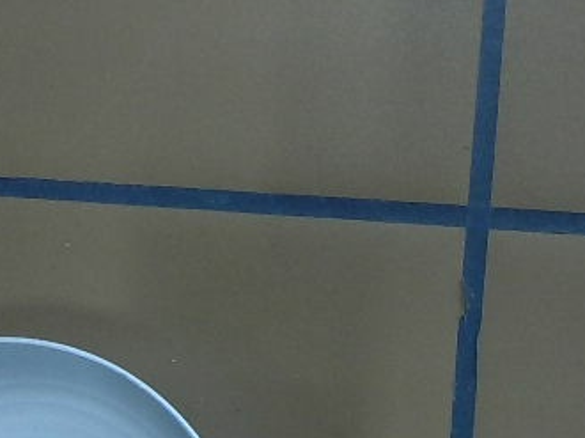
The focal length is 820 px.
How far away does pixel (x=346, y=215) sit from the point where this was shot in cm?
Pixel (x=346, y=215) is at a depth of 38.3 centimetres.
the depth at pixel (x=433, y=112) in cm?
In camera coordinates, pixel (x=433, y=112) has a depth of 38.2 centimetres.
What distance is there between pixel (x=433, y=112) and pixel (x=11, y=0) in cm?
distance from pixel (x=433, y=112) to pixel (x=11, y=0) is roughly 21.6 centimetres
What distance is pixel (x=50, y=52) from the camera at in cm?
The distance from the camera to pixel (x=50, y=52) is 41.5 centimetres.
How far is pixel (x=181, y=391) from me, looking through this camera in cm?
The depth at pixel (x=181, y=391) is 38.8 centimetres.
